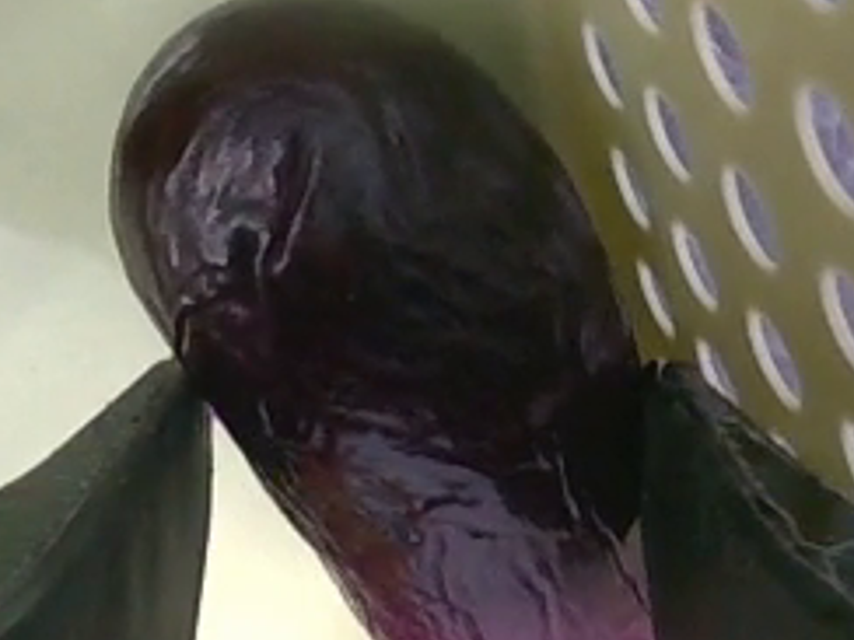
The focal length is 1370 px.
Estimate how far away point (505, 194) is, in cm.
12.9
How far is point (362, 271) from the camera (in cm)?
12.4
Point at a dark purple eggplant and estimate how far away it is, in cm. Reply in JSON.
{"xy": [358, 246], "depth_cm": 12.4}
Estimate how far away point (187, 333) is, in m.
0.130
